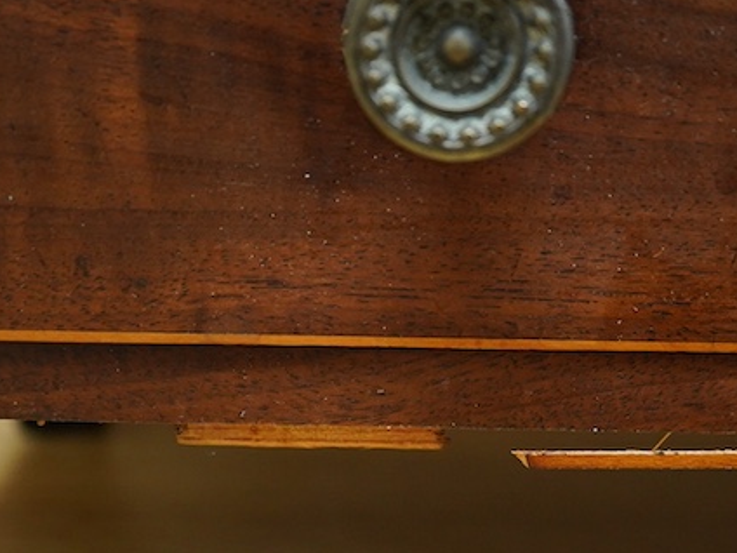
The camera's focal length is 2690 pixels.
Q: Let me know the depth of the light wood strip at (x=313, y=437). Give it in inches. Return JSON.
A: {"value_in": 13.9}
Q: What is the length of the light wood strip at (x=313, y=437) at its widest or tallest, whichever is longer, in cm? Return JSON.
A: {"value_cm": 3.5}
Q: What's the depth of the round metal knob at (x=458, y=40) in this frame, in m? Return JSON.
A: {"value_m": 0.320}
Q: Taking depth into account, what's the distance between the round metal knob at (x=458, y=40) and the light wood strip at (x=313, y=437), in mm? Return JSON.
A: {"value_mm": 60}
